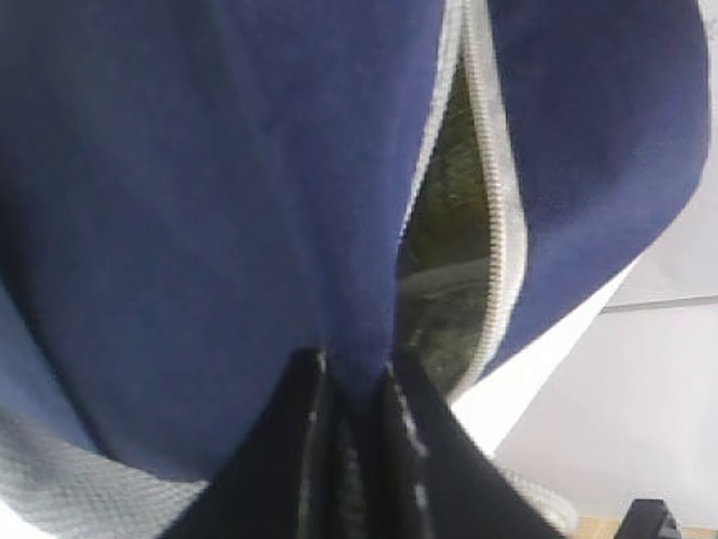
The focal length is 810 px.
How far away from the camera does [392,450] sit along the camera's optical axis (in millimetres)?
95

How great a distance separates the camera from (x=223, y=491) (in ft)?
0.270

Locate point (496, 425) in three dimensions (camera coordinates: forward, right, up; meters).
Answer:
(0.505, 0.083, -0.093)

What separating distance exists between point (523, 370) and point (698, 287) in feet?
1.438

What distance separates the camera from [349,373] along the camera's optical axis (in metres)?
0.110

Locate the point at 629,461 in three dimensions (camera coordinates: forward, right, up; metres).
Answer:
(1.061, 0.337, -0.238)

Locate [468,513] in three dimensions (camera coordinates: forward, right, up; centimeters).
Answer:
(7.9, 1.0, -2.3)

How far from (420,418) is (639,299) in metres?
0.888

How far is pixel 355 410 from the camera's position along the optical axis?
0.107 m

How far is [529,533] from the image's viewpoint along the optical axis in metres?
0.076

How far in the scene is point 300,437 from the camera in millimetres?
92

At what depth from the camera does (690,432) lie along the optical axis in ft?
3.243

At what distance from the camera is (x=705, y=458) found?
99.7 cm

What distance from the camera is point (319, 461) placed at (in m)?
0.092
